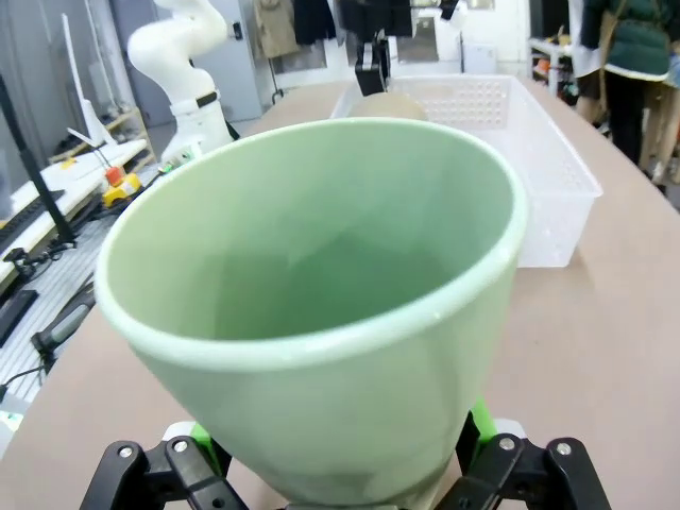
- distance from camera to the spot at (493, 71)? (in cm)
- 316.0cm
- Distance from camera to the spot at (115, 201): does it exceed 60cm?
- yes
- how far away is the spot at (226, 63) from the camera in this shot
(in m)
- 3.218m
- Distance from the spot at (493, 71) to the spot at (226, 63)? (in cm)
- 256.0cm
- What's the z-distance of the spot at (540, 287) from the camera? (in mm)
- 257mm
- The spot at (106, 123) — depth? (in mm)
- 2530mm
